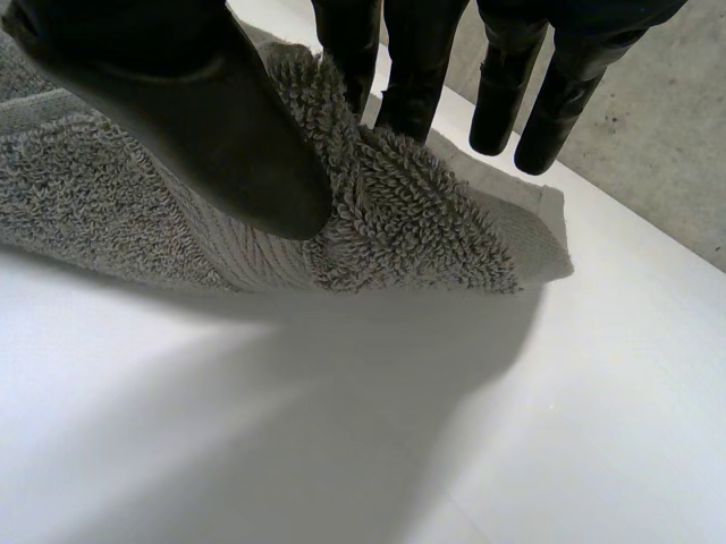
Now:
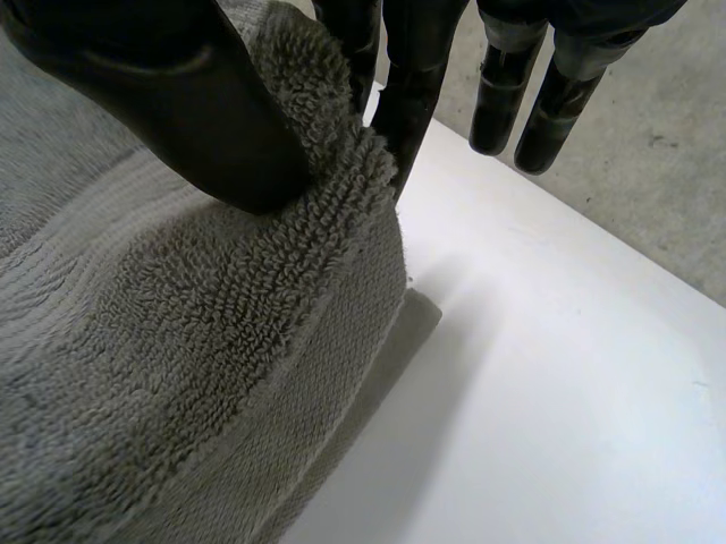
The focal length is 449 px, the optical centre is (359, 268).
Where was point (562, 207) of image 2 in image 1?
[689, 255]
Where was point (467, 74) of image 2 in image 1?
[596, 121]
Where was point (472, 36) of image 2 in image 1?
[604, 86]
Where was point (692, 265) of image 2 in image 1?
out of view
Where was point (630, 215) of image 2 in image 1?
out of view
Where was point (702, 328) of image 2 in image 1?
out of view
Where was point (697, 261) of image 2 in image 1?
out of view
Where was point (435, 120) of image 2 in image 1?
[558, 162]
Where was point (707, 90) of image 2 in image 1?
out of view
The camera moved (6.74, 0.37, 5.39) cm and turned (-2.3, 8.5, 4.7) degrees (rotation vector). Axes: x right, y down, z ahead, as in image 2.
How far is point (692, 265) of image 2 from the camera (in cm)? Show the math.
Same point in image 1: out of view, so can't triangulate
Depth ≈ 49.0 cm
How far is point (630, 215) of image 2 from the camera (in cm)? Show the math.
Same point in image 1: out of view, so can't triangulate
Depth ≈ 50.5 cm
